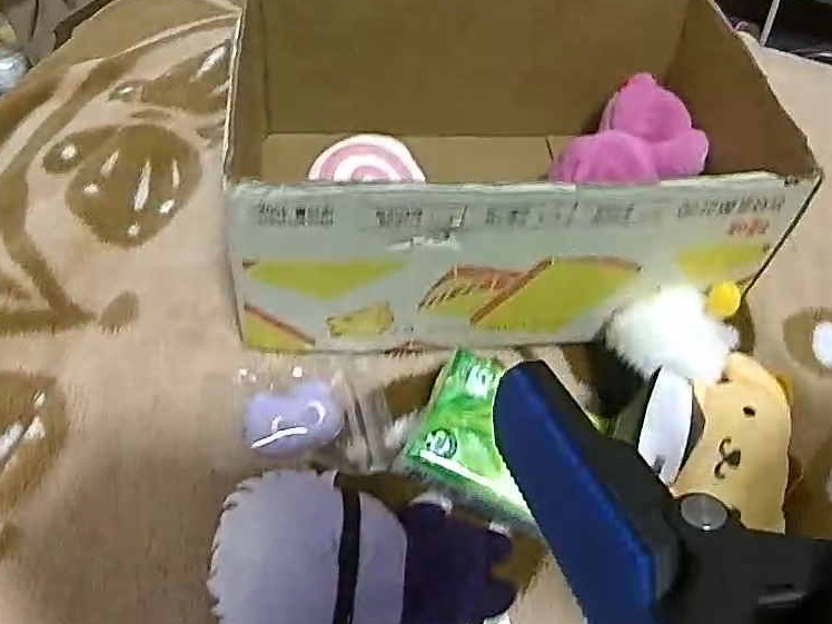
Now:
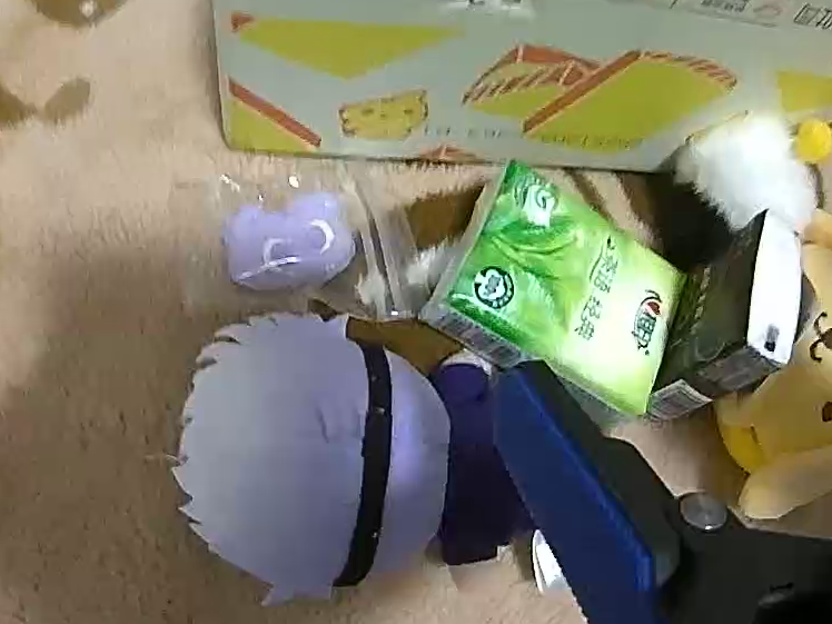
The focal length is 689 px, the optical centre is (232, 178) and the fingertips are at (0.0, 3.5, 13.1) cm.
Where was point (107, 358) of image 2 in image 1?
[154, 507]
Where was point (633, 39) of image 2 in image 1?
[544, 251]
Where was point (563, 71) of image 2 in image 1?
[492, 280]
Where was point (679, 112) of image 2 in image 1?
[597, 296]
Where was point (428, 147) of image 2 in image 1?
[399, 341]
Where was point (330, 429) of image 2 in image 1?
[318, 548]
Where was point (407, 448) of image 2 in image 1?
[374, 562]
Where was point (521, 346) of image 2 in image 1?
[465, 487]
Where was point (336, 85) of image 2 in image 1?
[321, 303]
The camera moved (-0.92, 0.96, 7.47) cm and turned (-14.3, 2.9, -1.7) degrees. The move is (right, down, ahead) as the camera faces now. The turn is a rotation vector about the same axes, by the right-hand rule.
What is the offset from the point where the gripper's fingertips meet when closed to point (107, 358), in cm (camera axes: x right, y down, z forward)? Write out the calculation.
In image 1: (154, 507)
Lens distortion: too large to triangulate
Depth by eye ~ 20.8 cm
Right of the camera ~ -3.9 cm
Down from the camera ~ 5.7 cm
From the fingertips = (right, down, depth) - fingertips = (-3.9, 5.7, 20.8) - (0.0, 3.5, 13.1) = (-3.9, 2.2, 7.7) cm
Is that point where the fingertips would close? no
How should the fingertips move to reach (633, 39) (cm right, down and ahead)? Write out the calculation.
In image 1: (544, 251)
Lens distortion: too large to triangulate
Depth by eye ~ 16.6 cm
Right of the camera ~ 11.2 cm
Down from the camera ~ -3.9 cm
From the fingertips = (right, down, depth) - fingertips = (11.2, -3.9, 16.6) - (0.0, 3.5, 13.1) = (11.2, -7.4, 3.5) cm
Is that point where the fingertips would close? no
